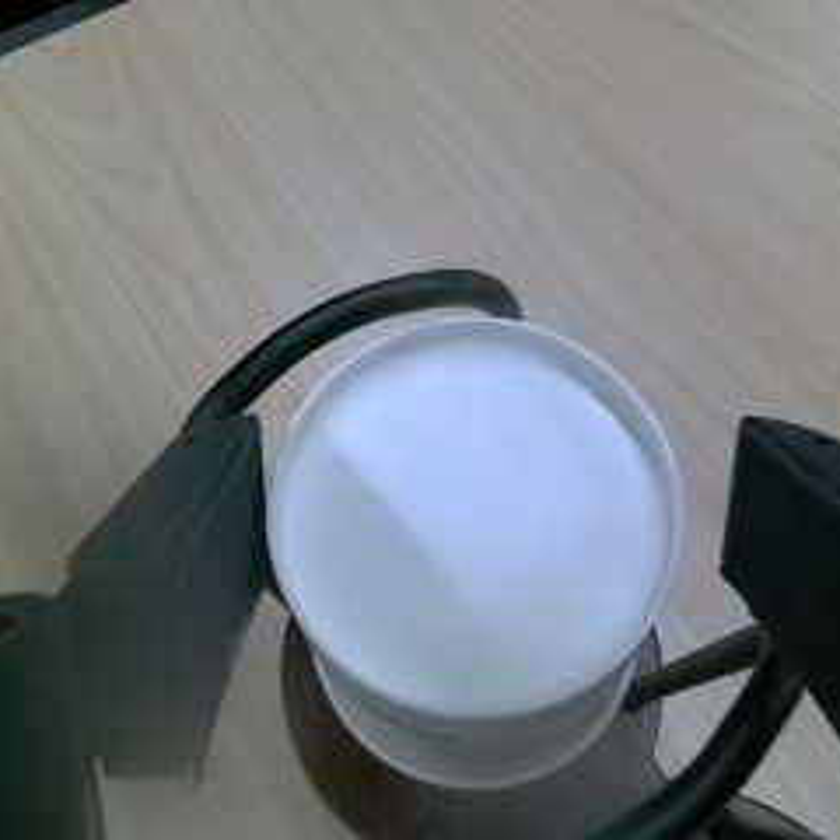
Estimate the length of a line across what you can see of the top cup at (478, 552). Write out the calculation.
True span ≈ 5.2 cm
Opposite edges: (275, 470), (651, 622)
Span in the image = sqrt((651 - 275)^2 + (622 - 470)^2) = 406 px
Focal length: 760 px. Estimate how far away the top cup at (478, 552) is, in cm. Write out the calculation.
Depth = focal length * true span / span in the image = 760 * 5.2 / 406 = 9.7 cm
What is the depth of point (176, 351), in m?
0.277
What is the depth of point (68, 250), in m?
0.299
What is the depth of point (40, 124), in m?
0.329
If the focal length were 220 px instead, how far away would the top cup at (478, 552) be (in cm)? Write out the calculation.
Depth = focal length * true span / span in the image = 220 * 5.2 / 406 = 2.8 cm
